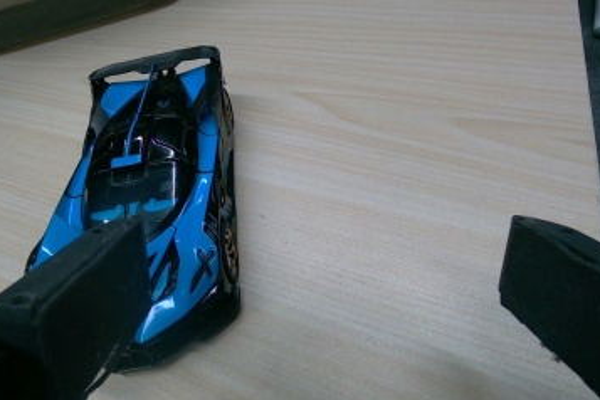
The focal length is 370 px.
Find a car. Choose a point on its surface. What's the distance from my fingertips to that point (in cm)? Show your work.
Where the fingertips would meet: at (320, 222), depth ≈ 11.2 cm
Car: at (152, 177), depth ≈ 13.2 cm
Ahead = object depth - fingertip depth = 13.2 - 11.2 = 2.0 cm
Right of the fingertips ≈ -5.9 cm
Down from the fingertips ≈ -1.5 cm
Straight-line distance = sqrt(ahead^2 + right^2 + down^2) = sqrt(2.0^2 + (-5.9)^2 + (-1.5)^2) = 6.4 cm
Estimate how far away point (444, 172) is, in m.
0.16
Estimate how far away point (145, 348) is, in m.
0.11
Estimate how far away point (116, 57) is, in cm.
27.3
